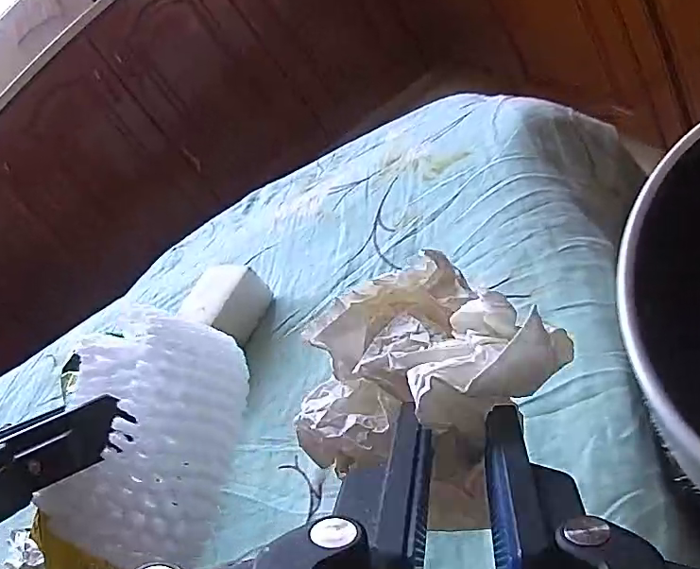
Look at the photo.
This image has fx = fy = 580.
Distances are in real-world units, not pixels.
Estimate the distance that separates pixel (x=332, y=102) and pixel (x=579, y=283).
1410 mm
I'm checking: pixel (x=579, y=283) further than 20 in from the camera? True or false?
False
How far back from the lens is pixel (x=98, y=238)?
1530 mm
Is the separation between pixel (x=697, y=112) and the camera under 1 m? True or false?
True
